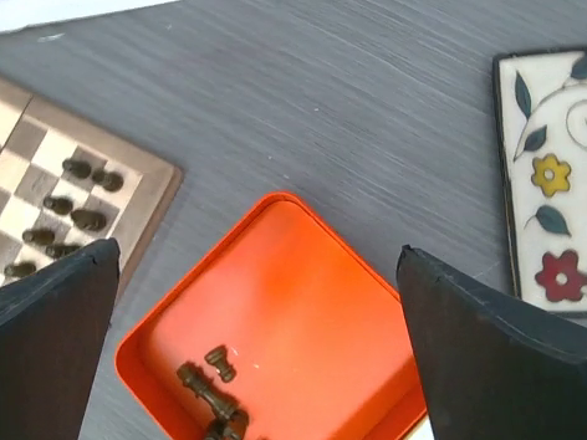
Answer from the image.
**Question:** Depth to the point at (258, 397), please.
**Answer:** 39.4 centimetres

**Question:** Estimate the camera's range to the point at (541, 272).
**Answer:** 38.4 centimetres

**Question:** What's the distance to the point at (297, 52) from the camera position?
**Answer:** 42.2 centimetres

